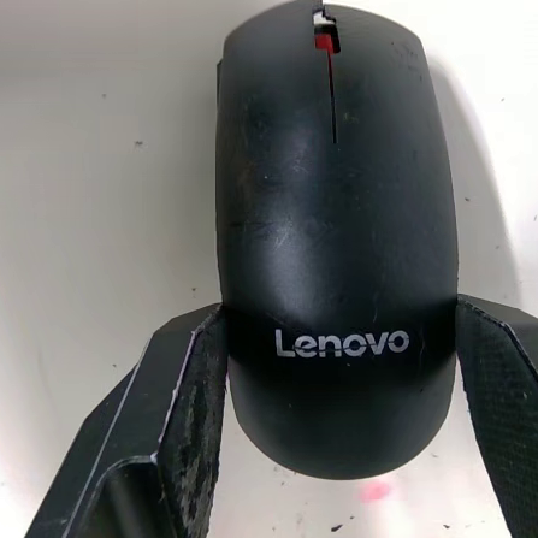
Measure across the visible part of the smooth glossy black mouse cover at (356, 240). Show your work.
True size ≈ 5.0 cm
Edges: (218, 240), (455, 240)
Size in pixels = 455 − 218 = 237 px
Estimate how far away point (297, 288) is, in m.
0.089
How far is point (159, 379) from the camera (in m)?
0.065
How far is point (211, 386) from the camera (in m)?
0.081
